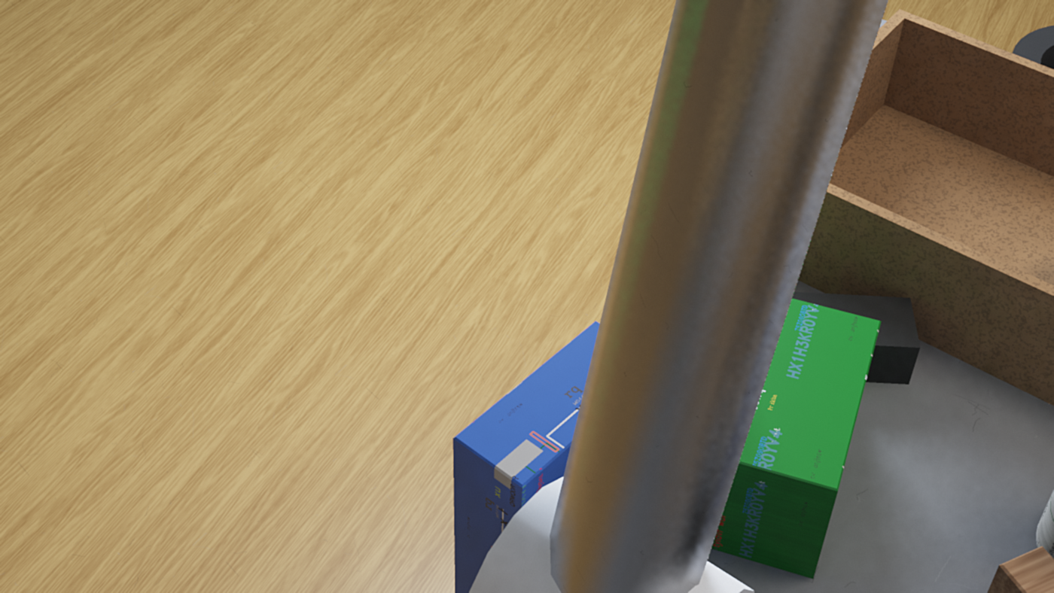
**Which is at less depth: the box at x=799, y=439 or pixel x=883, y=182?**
The box at x=799, y=439.

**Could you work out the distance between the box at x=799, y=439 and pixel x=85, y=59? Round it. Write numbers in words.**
One hundred seventy-four centimetres.

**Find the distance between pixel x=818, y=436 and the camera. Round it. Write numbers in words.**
Seventy-three centimetres.

